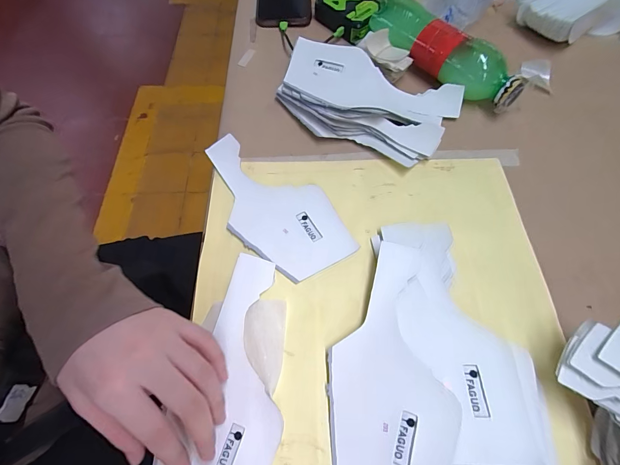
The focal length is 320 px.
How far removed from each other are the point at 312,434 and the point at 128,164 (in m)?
1.29

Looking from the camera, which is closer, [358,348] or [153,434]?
[153,434]

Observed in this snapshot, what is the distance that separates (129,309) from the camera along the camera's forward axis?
9.05 inches

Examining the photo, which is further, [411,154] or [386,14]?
[386,14]

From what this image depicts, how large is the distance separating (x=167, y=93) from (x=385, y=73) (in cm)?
123.6

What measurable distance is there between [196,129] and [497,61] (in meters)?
1.16

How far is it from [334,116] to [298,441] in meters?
0.32

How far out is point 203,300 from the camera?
285mm

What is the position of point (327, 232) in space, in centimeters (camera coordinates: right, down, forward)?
(1.7, 0.0, 31.9)

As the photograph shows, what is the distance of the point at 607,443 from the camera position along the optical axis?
22.6 cm

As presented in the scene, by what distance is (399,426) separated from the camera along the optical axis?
231mm

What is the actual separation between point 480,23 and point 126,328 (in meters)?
0.57

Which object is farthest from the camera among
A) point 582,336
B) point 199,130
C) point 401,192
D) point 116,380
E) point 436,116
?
point 199,130

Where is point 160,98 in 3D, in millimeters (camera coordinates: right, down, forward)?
(-628, -560, 1336)

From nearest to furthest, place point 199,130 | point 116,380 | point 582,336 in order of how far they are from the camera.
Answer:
1. point 116,380
2. point 582,336
3. point 199,130

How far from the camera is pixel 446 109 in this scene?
371 mm

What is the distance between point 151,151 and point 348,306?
48.53 inches

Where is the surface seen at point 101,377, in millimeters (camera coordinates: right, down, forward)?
(-124, 87, 190)

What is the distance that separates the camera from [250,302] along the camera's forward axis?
281 millimetres

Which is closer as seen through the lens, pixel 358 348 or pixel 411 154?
pixel 358 348

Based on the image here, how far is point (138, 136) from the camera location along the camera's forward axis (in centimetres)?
127.2

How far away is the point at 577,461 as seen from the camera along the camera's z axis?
0.23 meters

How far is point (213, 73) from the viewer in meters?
1.59
